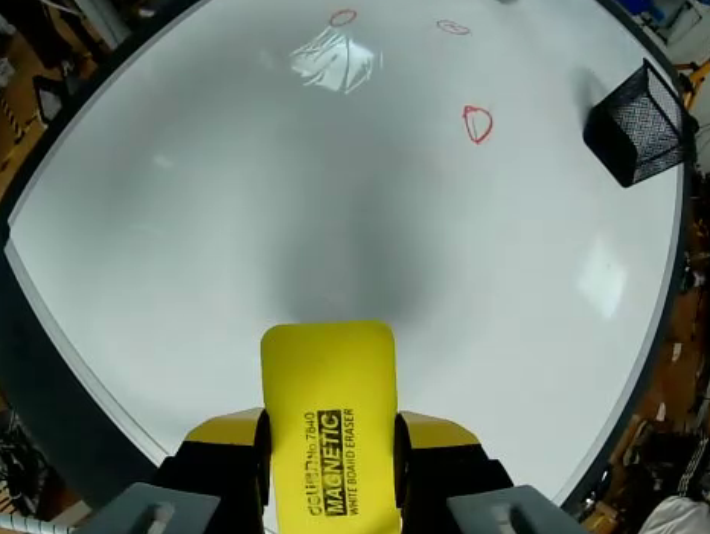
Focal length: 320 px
What's the distance from my viewpoint to the spot at <107, 385>? Tell me briefly.
About 0.175 metres from the camera.
The spot at <147, 312> is further than the yellow eraser located at <328, 437> by how much? Tell me briefly.
by 0.095 metres
Camera-to-spot at <410, 49> range? Tell me briefly.
Maybe 0.231 metres.
Tell me the distance between the camera and the spot at <232, 104>. Tell me briefly.
I'd estimate 0.211 metres.
How far from the camera would you say the spot at <366, 70> is? Tell me briefly.
Around 0.224 metres.
